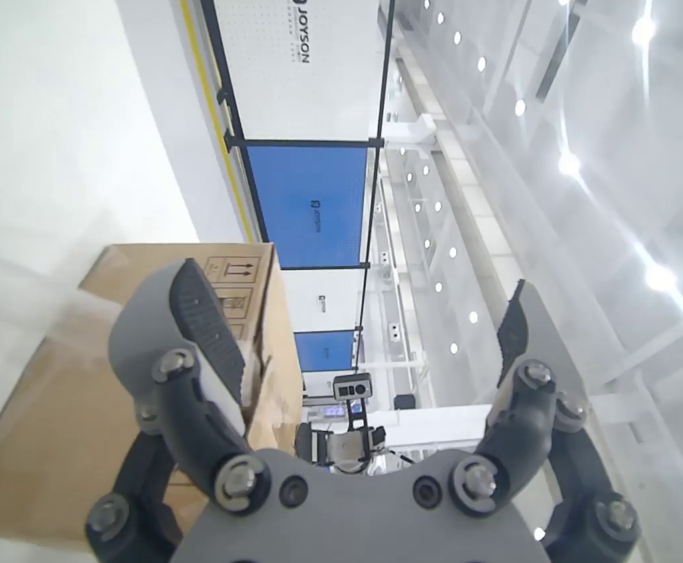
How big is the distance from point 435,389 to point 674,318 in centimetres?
402.8

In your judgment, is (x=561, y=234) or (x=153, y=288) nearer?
(x=153, y=288)

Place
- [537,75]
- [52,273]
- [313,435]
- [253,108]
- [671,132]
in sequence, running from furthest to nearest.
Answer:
[537,75], [671,132], [253,108], [313,435], [52,273]

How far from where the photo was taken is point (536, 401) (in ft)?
0.253

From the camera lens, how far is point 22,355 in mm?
226

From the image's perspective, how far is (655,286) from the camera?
327.8 centimetres

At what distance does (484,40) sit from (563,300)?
16.552 feet

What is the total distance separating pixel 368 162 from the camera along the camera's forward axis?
2420 mm

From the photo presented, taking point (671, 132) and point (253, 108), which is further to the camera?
point (671, 132)

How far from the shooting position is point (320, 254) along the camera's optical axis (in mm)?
3161

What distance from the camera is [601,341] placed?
158.93 inches

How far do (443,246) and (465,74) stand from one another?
3.730 metres

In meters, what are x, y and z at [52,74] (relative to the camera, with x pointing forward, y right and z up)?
(0.240, -0.231, 0.163)

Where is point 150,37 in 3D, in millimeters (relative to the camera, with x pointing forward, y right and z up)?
(1334, -845, 1070)

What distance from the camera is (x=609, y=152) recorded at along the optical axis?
12.195ft

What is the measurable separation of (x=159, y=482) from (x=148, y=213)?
378mm

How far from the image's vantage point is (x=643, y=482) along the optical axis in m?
3.395

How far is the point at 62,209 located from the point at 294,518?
0.317m

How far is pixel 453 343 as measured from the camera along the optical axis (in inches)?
260.76

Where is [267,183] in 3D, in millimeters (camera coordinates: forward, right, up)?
(2565, -599, 793)

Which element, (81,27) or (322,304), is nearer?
(81,27)

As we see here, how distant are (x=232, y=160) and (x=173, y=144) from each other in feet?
2.745

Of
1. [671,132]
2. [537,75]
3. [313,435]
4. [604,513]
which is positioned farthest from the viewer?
[537,75]
